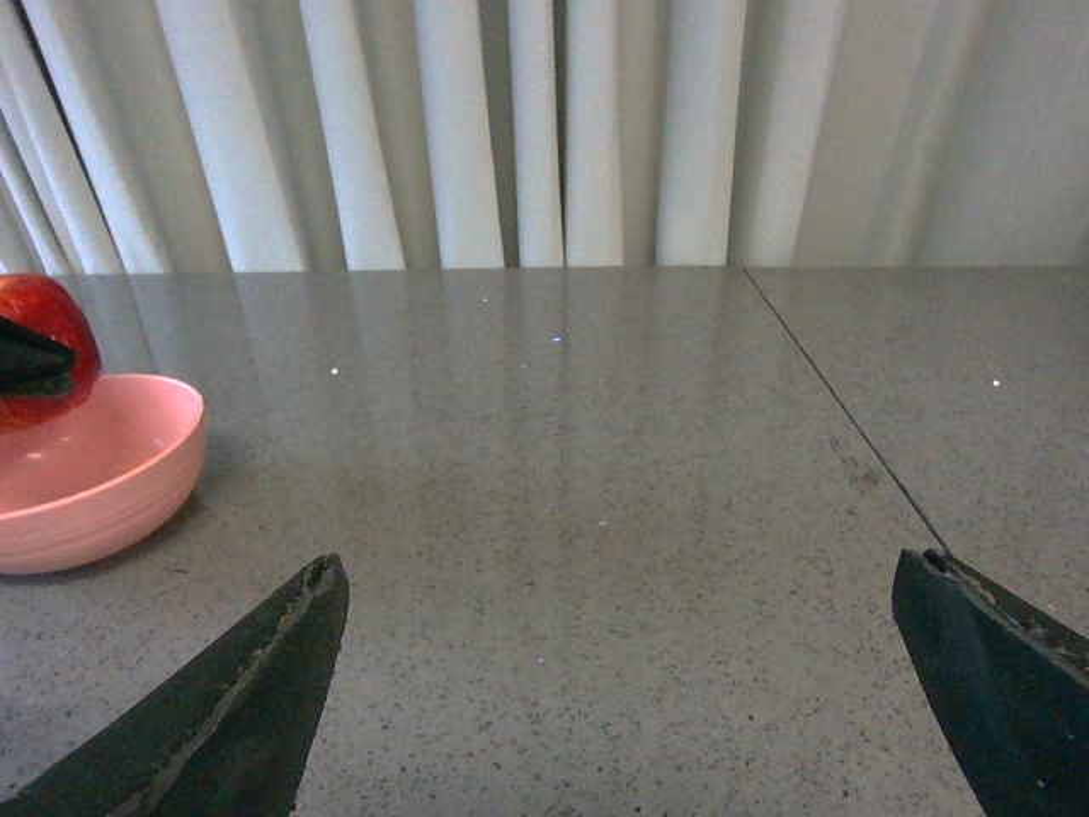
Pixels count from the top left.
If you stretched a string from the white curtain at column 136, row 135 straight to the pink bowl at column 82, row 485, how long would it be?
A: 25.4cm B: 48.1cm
B

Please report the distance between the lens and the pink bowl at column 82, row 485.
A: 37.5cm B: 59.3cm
A

